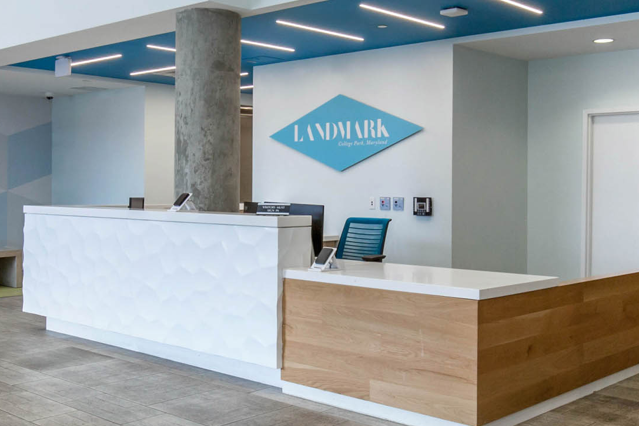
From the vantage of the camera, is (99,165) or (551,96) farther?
(99,165)

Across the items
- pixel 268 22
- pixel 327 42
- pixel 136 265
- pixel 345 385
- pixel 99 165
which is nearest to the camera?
pixel 345 385

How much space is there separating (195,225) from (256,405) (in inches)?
57.1

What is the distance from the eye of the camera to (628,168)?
30.1 feet

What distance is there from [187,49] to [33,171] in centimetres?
773

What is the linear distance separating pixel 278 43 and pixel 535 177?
3.42 meters

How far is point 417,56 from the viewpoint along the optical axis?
28.6 ft

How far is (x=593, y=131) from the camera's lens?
9401 mm

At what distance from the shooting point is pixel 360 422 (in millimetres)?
4702

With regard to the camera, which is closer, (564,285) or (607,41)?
(564,285)

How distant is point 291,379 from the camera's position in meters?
5.22

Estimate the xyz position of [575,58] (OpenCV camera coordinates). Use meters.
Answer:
(2.77, -1.75, 9.42)

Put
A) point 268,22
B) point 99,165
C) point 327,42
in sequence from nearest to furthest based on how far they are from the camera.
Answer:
point 268,22, point 327,42, point 99,165

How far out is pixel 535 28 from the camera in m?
8.09

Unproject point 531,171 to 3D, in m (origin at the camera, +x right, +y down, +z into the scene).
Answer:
(2.38, -0.51, 9.77)

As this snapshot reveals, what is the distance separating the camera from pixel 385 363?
4.76m

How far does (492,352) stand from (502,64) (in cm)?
545

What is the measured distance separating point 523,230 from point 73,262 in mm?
5378

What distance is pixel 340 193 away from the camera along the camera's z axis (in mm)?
9358

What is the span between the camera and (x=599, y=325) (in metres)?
5.80

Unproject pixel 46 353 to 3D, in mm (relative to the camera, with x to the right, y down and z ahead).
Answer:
(-2192, 1141, 6055)

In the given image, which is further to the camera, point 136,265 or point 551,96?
point 551,96

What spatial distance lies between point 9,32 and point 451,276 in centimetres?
537
